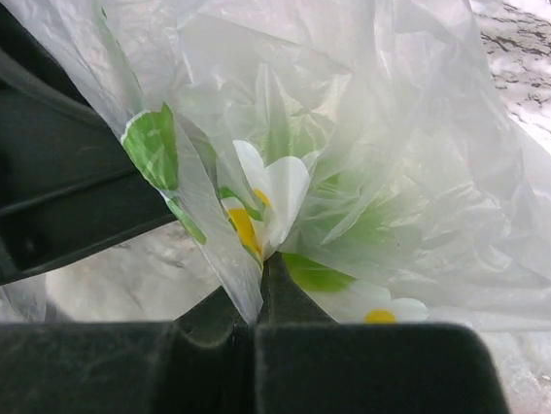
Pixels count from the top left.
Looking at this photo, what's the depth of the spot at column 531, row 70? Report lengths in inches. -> Estimated at 6 inches.
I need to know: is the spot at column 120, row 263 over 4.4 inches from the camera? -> Yes.
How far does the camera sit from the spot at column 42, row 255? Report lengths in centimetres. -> Estimated at 14 centimetres.
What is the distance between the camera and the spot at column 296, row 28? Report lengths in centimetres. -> About 20 centimetres.
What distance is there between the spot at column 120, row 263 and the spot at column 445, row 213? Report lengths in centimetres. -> It comes to 20 centimetres.
